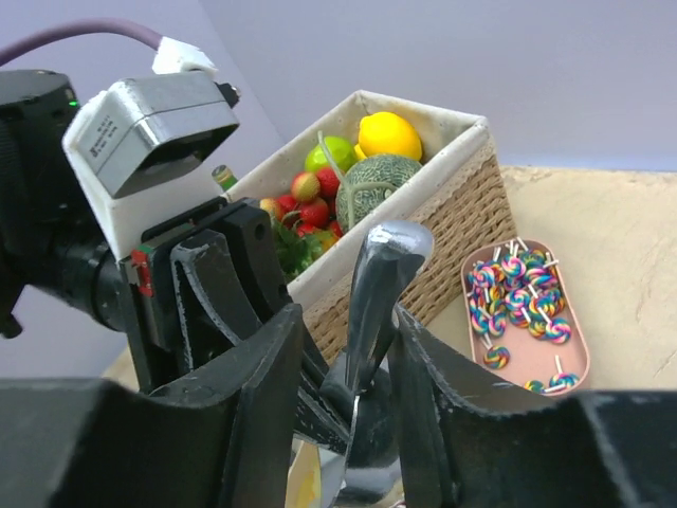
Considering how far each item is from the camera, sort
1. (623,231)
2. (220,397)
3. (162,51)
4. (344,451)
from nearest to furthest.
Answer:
(220,397), (162,51), (344,451), (623,231)

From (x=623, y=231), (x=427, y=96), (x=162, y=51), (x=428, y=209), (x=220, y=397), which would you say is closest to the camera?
(x=220, y=397)

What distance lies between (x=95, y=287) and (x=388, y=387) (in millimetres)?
148

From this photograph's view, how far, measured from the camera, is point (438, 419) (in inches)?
3.11

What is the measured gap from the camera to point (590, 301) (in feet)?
1.44

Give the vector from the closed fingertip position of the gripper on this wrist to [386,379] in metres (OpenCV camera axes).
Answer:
(0.016, 0.027, 0.008)

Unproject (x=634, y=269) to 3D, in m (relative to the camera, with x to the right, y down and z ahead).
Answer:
(0.307, 0.010, 0.439)

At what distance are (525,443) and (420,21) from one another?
0.62m

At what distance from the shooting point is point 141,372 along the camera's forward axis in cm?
19.1

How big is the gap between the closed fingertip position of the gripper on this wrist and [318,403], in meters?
0.06

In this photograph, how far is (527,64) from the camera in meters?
0.52

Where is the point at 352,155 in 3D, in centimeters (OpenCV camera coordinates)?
(0.8, -14.0, 55.6)

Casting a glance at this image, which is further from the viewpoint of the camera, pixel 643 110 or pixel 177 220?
pixel 643 110

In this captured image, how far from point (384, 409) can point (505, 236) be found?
0.41m

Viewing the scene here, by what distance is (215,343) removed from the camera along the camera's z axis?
0.626 ft

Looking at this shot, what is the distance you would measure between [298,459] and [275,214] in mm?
273

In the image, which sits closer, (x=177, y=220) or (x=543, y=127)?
(x=177, y=220)

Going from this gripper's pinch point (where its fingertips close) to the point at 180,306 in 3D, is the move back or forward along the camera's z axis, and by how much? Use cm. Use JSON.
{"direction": "forward", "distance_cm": 2.4}

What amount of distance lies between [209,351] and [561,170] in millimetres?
550

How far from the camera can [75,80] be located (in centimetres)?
65.3

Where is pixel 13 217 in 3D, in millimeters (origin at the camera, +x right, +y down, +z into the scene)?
(-155, -20, 190)

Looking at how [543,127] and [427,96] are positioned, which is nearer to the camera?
[543,127]

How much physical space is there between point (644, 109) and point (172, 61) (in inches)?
21.07

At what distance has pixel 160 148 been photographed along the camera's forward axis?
0.13 metres

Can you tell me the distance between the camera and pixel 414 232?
101mm

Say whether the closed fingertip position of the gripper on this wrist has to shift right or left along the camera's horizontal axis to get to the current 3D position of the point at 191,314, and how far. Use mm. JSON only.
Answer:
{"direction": "left", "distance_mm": 65}

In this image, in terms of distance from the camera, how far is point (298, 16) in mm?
660
